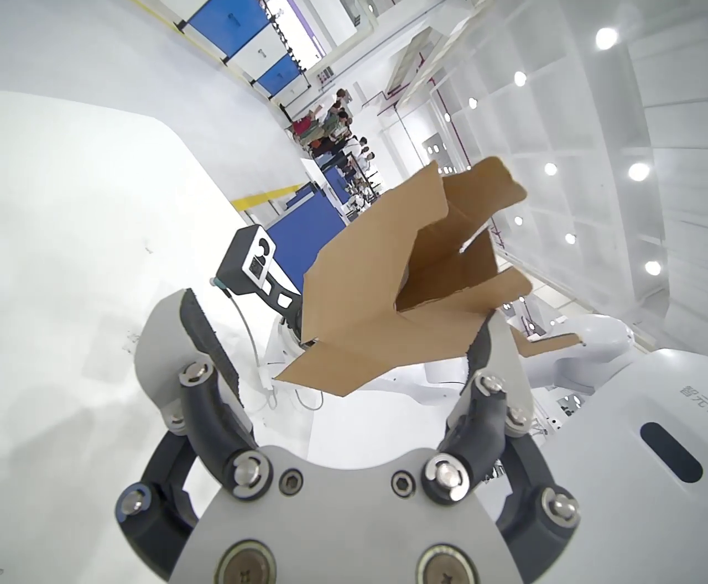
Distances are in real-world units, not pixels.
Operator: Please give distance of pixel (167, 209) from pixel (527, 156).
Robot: Around 646.5 centimeters.
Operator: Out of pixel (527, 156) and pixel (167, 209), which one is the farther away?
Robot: Pixel (527, 156).
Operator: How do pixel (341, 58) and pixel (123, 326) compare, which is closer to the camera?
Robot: Pixel (123, 326).
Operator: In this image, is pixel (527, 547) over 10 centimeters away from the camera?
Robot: No.
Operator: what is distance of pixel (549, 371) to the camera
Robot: Around 46.9 centimeters.
